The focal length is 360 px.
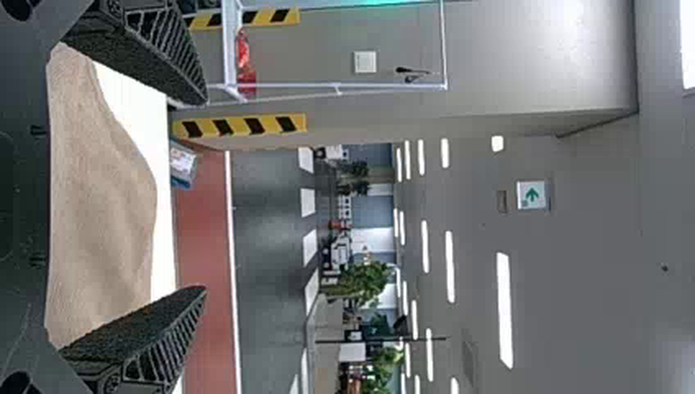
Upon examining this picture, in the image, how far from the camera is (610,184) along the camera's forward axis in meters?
2.249

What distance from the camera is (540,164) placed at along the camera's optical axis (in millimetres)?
3108

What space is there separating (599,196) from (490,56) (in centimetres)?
123.8

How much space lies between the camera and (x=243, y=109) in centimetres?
205.0

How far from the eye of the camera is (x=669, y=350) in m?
1.882

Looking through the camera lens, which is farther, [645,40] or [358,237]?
[358,237]

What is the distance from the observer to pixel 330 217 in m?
10.022

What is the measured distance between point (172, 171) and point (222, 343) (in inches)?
60.21

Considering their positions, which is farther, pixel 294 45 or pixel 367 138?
pixel 367 138

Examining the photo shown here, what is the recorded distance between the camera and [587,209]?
249.1 centimetres

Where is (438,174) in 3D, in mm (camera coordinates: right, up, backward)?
(1793, 409, -7020)

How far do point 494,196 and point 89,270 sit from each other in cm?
433.0

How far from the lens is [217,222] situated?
2769 millimetres

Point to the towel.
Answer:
(102, 197)

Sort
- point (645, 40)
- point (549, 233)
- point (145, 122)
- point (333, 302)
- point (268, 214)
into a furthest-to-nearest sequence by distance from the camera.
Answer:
point (333, 302)
point (268, 214)
point (549, 233)
point (645, 40)
point (145, 122)

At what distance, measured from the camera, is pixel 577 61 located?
1992 millimetres

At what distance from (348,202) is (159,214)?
959.5cm

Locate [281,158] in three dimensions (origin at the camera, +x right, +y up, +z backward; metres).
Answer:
(-0.959, 0.535, -5.130)
